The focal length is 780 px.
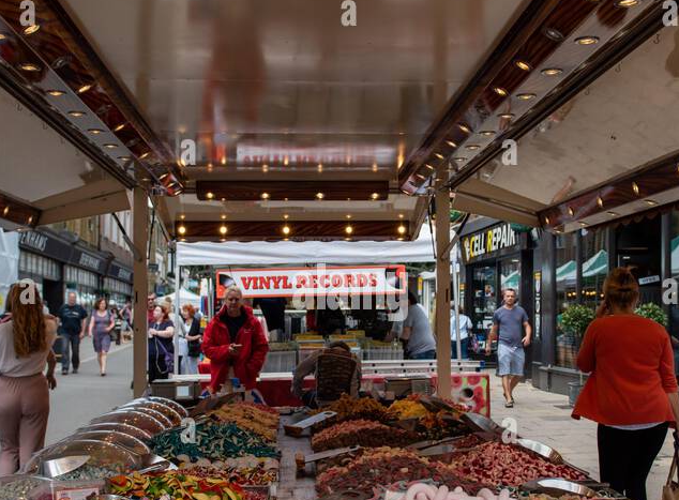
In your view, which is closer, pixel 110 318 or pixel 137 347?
pixel 137 347

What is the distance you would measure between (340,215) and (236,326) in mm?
1966

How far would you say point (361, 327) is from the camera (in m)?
14.2

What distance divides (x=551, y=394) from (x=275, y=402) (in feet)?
29.6

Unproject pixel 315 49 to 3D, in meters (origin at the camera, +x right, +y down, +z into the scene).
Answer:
(-0.12, -1.04, 4.26)

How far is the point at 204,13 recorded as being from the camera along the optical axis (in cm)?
379

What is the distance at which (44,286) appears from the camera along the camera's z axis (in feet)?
92.2

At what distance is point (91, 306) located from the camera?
44.3m

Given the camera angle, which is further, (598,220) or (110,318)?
(110,318)

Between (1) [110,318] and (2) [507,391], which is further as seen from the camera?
(1) [110,318]

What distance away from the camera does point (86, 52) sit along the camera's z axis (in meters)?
3.96

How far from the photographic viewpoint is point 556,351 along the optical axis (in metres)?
17.2

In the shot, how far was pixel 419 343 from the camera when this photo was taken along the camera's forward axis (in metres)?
11.0

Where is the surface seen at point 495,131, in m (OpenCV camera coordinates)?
(1.01, -0.75, 5.18)

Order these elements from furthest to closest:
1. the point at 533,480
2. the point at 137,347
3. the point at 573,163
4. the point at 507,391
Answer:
the point at 507,391 → the point at 137,347 → the point at 573,163 → the point at 533,480

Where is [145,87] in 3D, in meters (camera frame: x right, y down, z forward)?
(-1.17, -0.96, 4.88)

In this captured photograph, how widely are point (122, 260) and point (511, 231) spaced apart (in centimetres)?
2867

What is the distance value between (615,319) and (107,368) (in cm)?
2049

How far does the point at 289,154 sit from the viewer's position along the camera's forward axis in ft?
22.5

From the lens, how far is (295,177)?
7844 mm

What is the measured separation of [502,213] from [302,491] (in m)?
4.75

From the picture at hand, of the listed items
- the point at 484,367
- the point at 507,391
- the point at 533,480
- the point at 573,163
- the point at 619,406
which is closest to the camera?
the point at 533,480

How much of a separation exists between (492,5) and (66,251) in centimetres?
2567
